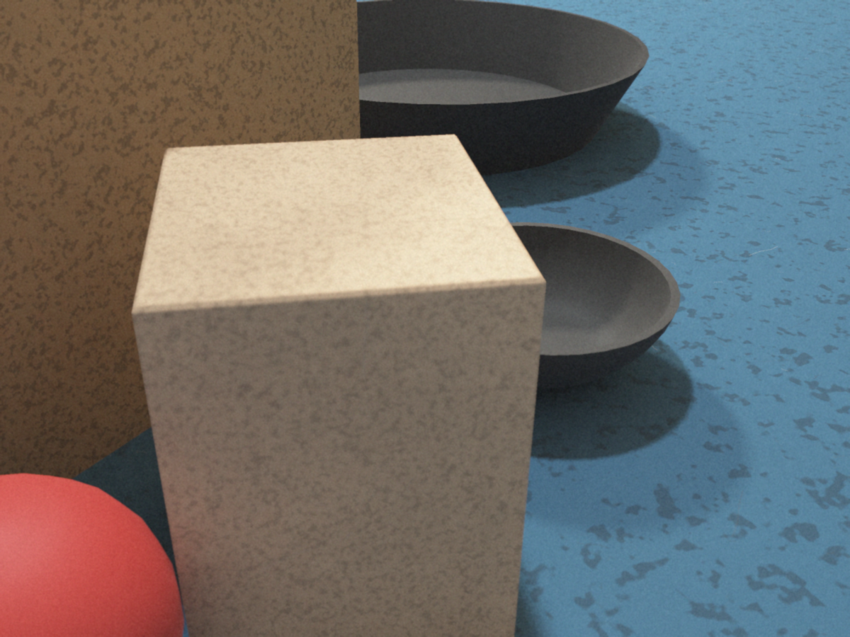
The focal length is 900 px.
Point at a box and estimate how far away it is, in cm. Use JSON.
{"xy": [340, 388], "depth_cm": 16.5}
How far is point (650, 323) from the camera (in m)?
0.30
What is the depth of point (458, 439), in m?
0.18
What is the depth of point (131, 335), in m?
0.26
